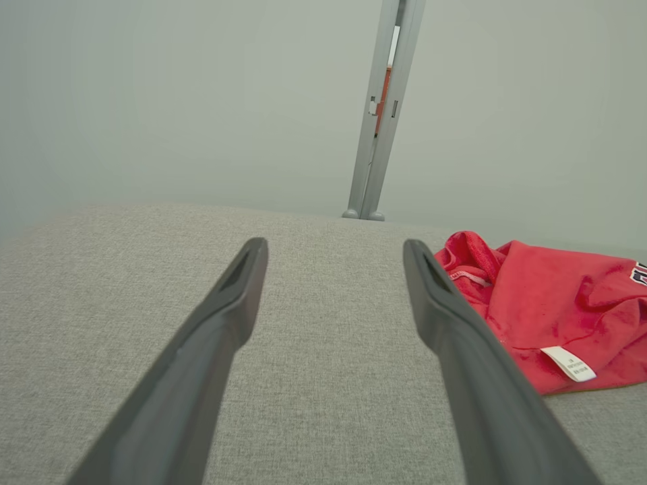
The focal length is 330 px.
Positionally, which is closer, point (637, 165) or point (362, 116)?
point (362, 116)

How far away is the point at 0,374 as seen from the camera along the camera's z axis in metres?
0.20

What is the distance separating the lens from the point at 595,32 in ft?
2.05

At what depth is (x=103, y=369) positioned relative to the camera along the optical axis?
0.22 meters

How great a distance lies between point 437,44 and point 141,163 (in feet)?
2.18

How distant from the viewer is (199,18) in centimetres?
57.8

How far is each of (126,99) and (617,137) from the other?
3.596 feet

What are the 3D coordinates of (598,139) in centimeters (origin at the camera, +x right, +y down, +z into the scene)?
(65.0, -24.4, 74.2)

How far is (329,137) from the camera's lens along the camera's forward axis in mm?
703

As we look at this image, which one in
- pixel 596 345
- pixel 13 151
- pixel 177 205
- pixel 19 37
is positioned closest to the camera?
pixel 596 345

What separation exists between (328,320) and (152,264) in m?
0.18

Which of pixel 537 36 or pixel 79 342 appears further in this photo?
pixel 537 36

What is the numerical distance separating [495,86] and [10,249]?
83.6cm

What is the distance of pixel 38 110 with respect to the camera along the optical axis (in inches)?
25.07

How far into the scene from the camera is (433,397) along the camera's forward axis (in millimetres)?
228

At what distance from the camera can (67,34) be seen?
0.57 meters

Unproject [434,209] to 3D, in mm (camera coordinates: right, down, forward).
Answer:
(276, -81, 810)

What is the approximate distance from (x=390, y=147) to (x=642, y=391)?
1.923 ft

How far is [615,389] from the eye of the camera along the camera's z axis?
0.815ft

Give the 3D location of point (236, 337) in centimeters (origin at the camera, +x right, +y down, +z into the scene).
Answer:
(-2.1, 2.3, 8.1)

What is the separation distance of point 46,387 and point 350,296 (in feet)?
0.75

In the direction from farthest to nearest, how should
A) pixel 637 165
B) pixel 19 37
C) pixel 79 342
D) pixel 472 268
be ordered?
pixel 637 165
pixel 19 37
pixel 472 268
pixel 79 342

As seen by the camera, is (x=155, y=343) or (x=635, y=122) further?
(x=635, y=122)
